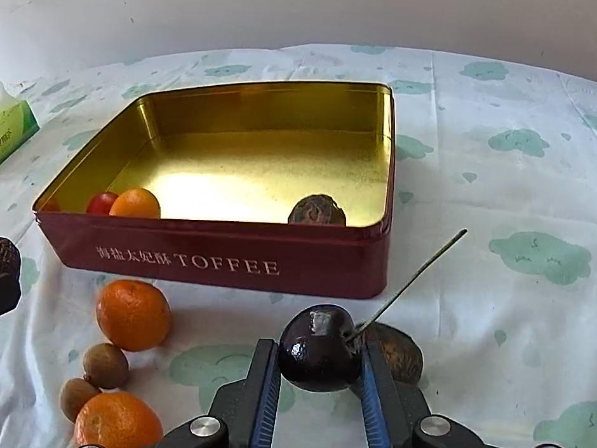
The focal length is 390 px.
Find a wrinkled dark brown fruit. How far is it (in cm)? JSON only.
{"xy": [402, 355], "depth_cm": 16.2}
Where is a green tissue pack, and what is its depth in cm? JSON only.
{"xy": [4, 123], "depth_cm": 37.5}
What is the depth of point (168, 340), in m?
0.198
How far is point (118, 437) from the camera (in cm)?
13.2
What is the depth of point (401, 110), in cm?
36.2
